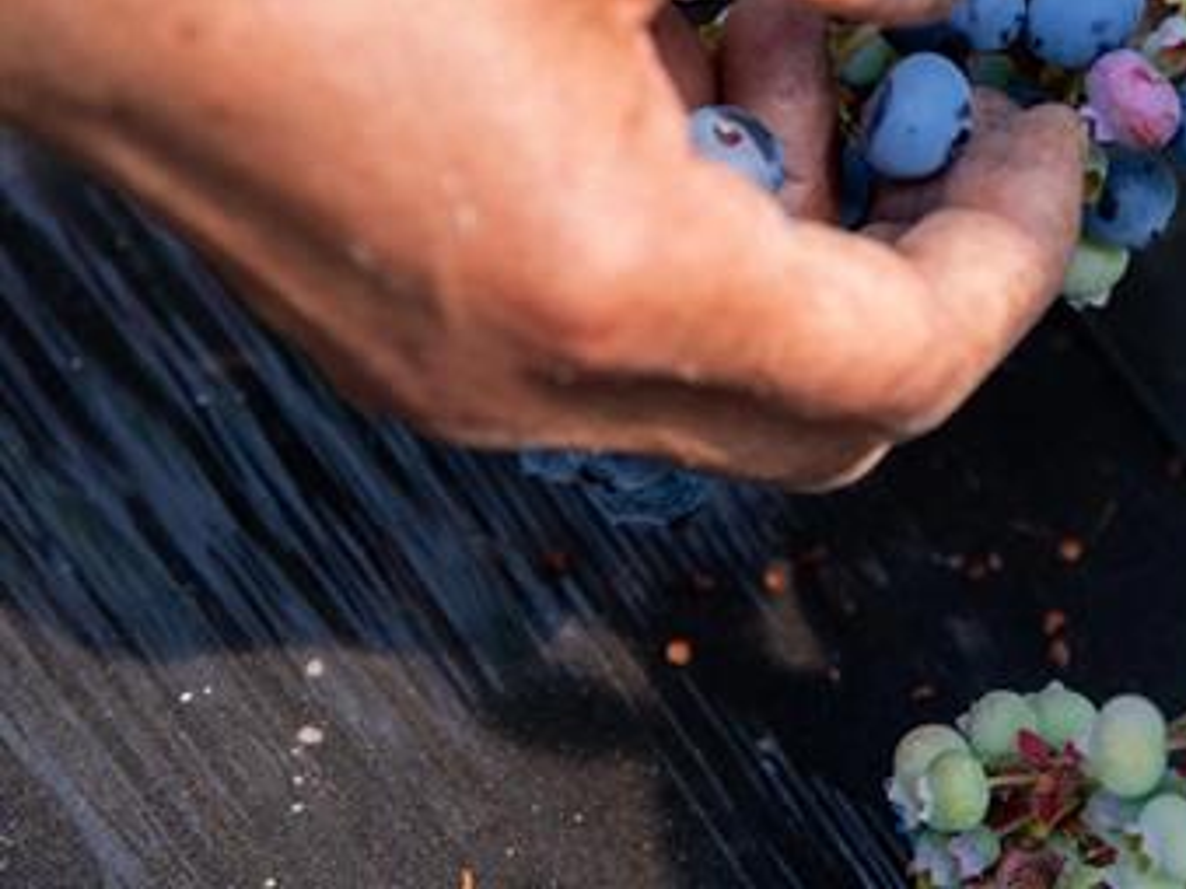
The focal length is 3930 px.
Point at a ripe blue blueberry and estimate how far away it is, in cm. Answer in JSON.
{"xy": [918, 117], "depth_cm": 47.1}
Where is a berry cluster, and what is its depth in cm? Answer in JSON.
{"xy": [1072, 1], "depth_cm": 48.0}
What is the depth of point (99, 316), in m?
0.604
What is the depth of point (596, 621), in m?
0.582
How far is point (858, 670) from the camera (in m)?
0.581
